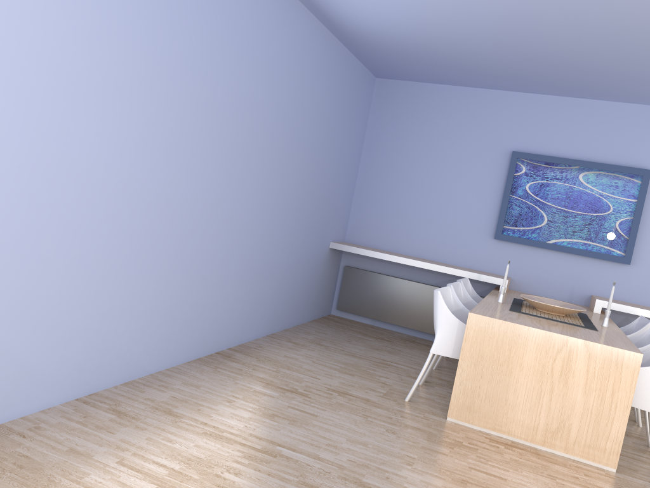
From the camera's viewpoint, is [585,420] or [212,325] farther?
[212,325]

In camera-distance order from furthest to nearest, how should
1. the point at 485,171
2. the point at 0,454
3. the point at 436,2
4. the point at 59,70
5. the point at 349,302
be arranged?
the point at 349,302 > the point at 485,171 > the point at 436,2 > the point at 59,70 > the point at 0,454

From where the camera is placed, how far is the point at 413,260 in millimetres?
5627

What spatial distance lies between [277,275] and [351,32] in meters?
2.17

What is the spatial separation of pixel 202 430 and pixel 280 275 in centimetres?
224

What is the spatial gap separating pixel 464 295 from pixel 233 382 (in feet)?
7.07

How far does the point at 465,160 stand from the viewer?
19.3 feet

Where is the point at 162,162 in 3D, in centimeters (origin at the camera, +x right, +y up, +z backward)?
(-92, 46, -317)

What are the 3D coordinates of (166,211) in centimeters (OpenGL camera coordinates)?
(-93, 19, -329)

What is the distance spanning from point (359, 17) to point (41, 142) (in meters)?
2.80

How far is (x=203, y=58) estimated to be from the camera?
10.9 feet

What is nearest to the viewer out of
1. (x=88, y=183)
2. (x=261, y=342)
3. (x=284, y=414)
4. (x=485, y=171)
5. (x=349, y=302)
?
(x=88, y=183)

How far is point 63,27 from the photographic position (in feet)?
7.87

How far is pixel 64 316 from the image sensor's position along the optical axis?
273 centimetres

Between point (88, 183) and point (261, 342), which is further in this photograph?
point (261, 342)

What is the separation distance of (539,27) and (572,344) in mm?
2165

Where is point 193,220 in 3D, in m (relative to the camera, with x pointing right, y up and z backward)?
(-0.83, 0.15, -3.57)

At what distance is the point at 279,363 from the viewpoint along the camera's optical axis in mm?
4199

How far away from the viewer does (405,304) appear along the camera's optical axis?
19.8ft

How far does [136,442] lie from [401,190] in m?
4.23

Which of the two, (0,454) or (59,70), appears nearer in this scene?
(0,454)

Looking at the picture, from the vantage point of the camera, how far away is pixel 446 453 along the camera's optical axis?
3.12 m

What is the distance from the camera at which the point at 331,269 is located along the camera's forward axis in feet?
20.2
